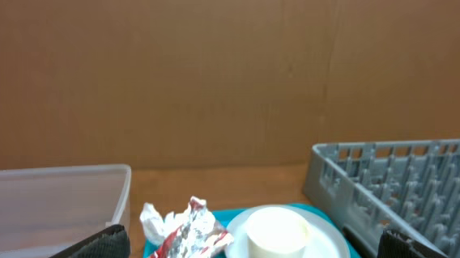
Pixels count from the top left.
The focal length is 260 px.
Query: Am I closer to the foil wrapper or to the cup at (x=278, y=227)?
A. the cup B. the foil wrapper
Result: A. the cup
